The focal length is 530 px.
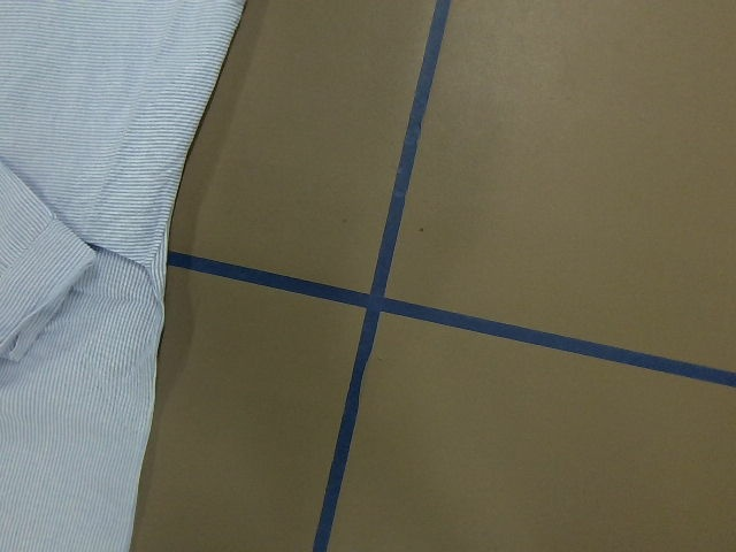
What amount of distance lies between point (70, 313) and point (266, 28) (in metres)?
0.243

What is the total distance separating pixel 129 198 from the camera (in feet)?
1.203

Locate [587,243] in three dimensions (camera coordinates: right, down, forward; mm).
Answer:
(153, -22, 374)

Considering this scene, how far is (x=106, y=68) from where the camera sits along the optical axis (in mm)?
374

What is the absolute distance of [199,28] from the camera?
1.220ft

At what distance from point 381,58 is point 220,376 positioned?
0.829ft

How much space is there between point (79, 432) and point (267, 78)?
0.924ft

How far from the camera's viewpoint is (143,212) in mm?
366

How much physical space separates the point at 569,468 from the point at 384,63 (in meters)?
0.313

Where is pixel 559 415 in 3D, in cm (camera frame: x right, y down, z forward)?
(13.3, 9.9, 37.2)

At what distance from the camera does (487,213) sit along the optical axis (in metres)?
0.375

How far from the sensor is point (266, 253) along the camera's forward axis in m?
0.376

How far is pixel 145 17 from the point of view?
1.230ft

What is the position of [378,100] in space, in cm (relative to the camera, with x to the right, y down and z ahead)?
(0.7, -12.3, 37.8)

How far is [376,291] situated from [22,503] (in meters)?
0.289

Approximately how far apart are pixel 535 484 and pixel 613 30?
0.326 meters

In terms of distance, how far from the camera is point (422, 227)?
375mm

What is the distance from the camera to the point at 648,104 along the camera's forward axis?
376mm
